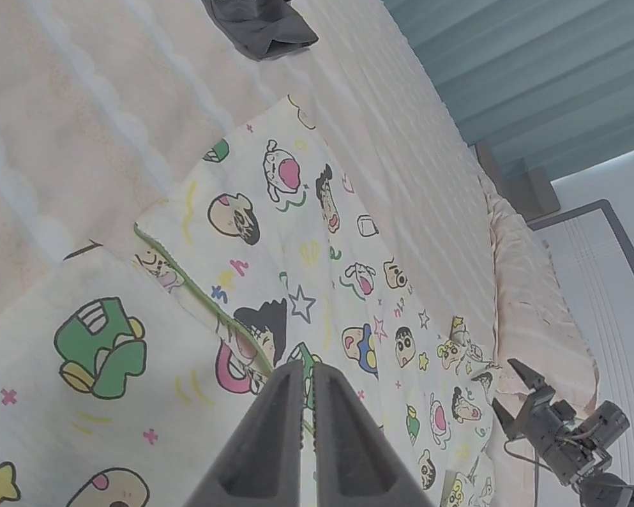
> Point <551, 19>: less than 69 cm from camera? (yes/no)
No
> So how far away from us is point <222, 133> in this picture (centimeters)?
23.4 cm
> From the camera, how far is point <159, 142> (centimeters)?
19.1 cm
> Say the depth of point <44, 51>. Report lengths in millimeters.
135 mm
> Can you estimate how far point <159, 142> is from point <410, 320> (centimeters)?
32.3 cm
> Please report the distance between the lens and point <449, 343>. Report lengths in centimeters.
44.9 cm
